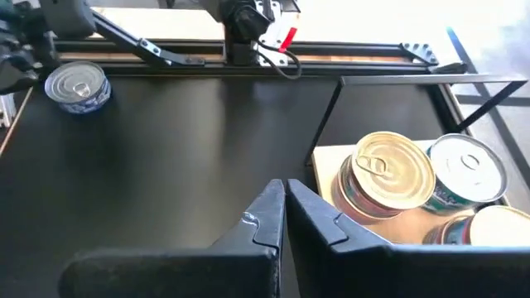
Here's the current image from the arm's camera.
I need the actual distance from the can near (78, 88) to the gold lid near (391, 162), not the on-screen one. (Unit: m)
Approx. 0.461 metres
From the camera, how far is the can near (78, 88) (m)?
Approx. 0.421 metres
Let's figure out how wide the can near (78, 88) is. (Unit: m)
Approx. 0.087 metres
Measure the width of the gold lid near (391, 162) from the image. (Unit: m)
Approx. 0.086 metres
